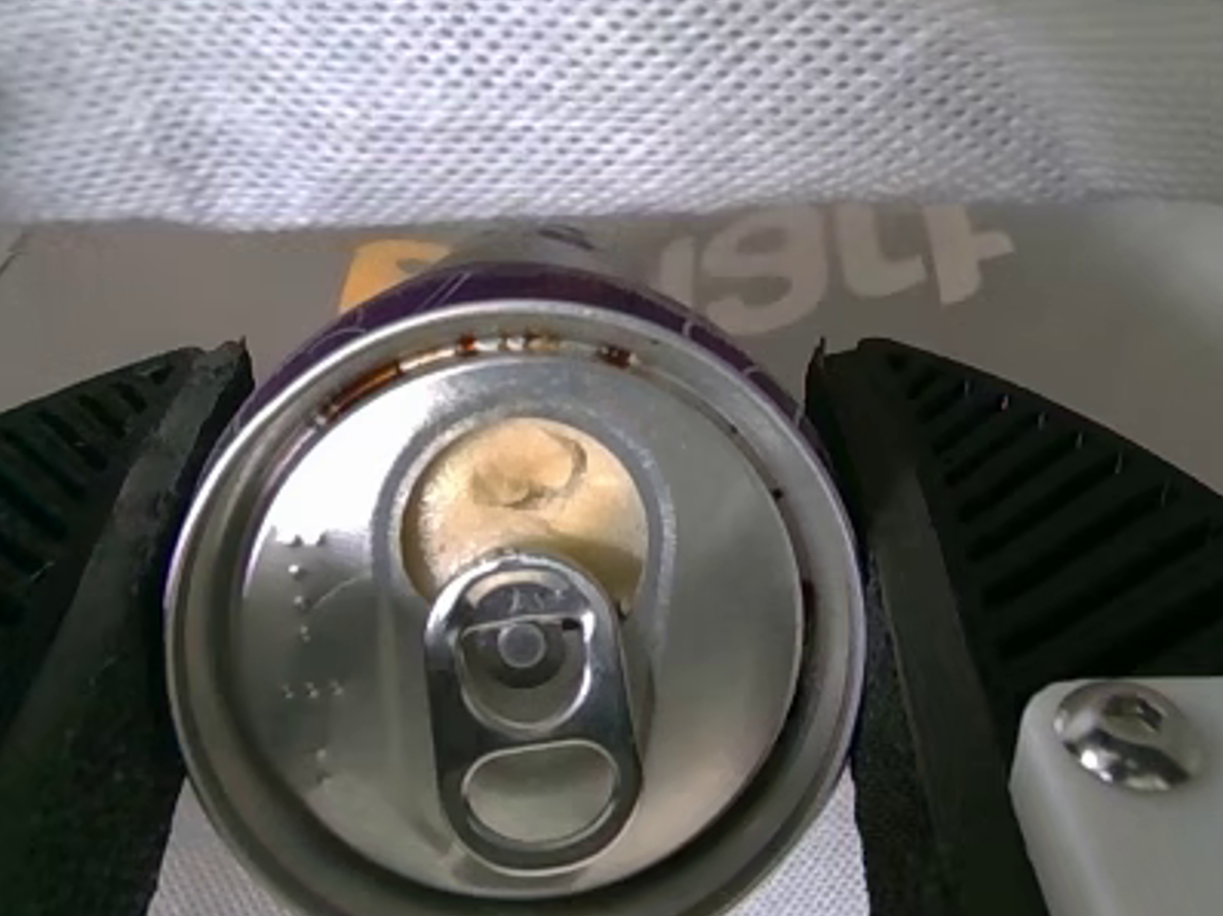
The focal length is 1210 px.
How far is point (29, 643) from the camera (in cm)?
7.8
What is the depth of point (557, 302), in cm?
9.3
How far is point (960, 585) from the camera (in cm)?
8.2
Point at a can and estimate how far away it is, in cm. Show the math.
Location: (514, 594)
Endpoints: (228, 432), (811, 821)
Size in pixels = sqrt((811 - 228)^2 + (821 - 432)^2) = 701 px
Physical size ≈ 5.5 cm
Depth = focal length * physical size / size in pixels = 1210 * 5.5 / 701 = 9.5 cm
